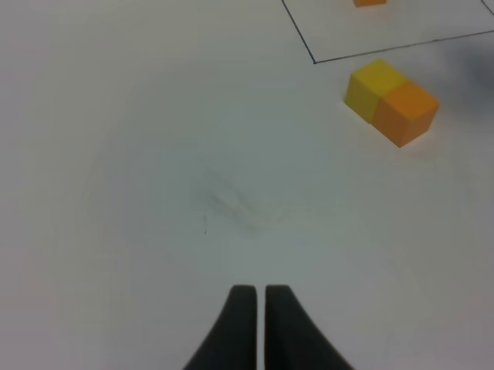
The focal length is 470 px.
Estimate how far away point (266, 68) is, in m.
0.48
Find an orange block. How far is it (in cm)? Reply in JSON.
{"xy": [405, 111], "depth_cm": 39.6}
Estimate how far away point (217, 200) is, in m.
0.39
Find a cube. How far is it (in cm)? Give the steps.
Location: (376, 79)
Endpoints: (352, 109), (389, 65)
Size in the image = √((389 - 352)² + (109 - 65)²) = 57 px
True size ≈ 5.0 cm
Distance from the camera = focal length × true size / size in the image = 470 × 5.0 / 57 = 41.2 cm
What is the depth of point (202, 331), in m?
0.32
